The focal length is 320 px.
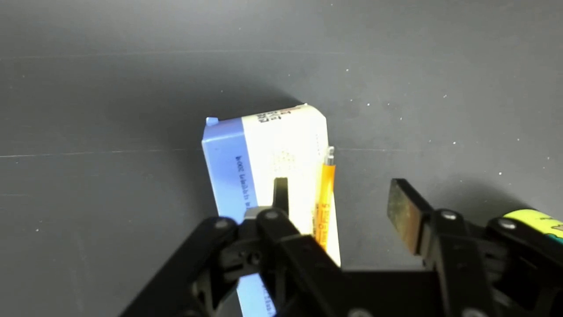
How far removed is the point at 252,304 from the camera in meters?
0.22

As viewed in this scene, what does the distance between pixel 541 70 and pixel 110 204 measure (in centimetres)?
34.2

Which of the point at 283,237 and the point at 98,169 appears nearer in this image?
the point at 283,237

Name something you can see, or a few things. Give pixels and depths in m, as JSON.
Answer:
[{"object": "Allen key", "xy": [326, 194], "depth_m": 0.208}, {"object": "box", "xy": [285, 137], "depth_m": 0.191}]

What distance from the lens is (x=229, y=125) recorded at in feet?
0.68

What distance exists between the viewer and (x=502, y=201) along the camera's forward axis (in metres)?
0.29

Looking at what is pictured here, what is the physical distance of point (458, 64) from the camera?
24.1 centimetres

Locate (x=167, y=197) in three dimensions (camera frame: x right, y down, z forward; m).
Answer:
(-0.084, 0.027, 0.236)

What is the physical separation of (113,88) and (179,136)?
50 mm

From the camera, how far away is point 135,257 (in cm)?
24.6

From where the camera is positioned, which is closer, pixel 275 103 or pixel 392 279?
pixel 392 279

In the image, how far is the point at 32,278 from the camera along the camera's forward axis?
238 millimetres

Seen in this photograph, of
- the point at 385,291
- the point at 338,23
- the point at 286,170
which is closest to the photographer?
the point at 385,291

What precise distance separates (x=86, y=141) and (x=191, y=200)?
3.15 inches

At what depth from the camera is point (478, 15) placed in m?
0.23

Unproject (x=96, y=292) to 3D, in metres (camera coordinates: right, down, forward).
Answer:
(-0.144, 0.102, 0.250)

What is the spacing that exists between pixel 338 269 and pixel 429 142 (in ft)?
0.67

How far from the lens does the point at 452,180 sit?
272 millimetres
